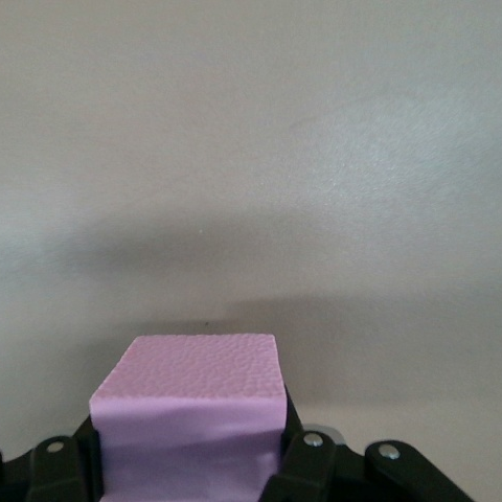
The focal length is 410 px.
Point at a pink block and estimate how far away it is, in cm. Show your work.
Position in the image: (188, 410)
Edge pixels: (92, 417), (284, 417)
Size in the image = 284 - 92 = 192 px
True size ≈ 5.7 cm
Distance from the camera = focal length * true size / size in the image = 410 * 5.7 / 192 = 12.2 cm
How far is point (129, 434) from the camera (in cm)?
11.7
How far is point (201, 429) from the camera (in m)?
0.115
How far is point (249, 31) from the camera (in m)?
0.211
